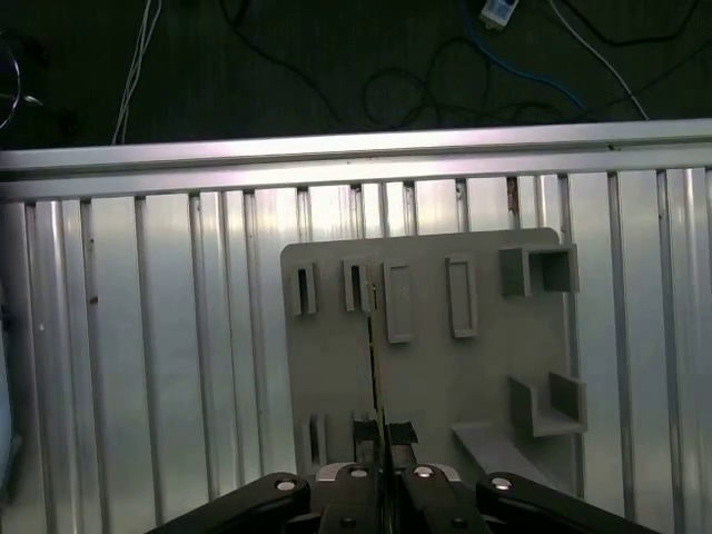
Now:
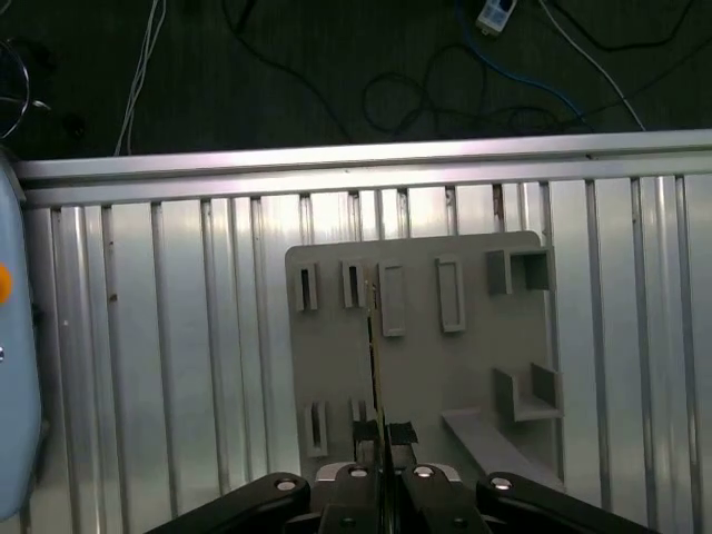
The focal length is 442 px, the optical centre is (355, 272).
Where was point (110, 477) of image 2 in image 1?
[90, 497]
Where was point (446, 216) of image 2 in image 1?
[456, 211]
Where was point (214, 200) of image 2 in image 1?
[203, 194]
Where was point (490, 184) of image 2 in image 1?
[504, 176]
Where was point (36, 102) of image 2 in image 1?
[27, 98]
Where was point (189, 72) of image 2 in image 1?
[186, 67]
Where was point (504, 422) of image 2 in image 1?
[521, 436]
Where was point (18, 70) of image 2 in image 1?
[9, 64]
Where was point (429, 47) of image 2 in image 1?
[432, 41]
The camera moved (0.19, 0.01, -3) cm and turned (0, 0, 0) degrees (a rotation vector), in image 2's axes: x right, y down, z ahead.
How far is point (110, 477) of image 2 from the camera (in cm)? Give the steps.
Same point in image 1: (90, 497)
Lens distortion: small
Without the rotation = (90, 497) rotated by (0, 0, 0) degrees = (90, 497)
Parallax in x = 90 - 110 = -20 px
Pixels from centre = 90 - 355 = -265 px
Depth = (focal length * move right - pixels from centre * move ahead) / parallax = (442 * 0.19 - (-265) * (-3)) / (-20) = (83.98 - 795) / (-20) = -711.02 / (-20) = 35.6 cm
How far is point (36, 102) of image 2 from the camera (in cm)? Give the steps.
Same point in image 1: (27, 98)
Lens distortion: small
Without the rotation = (27, 98) rotated by (0, 0, 0) degrees = (27, 98)
Parallax in x = 27 - 36 = -9 px, too small to triangulate
Depth ≈ 111.3 cm
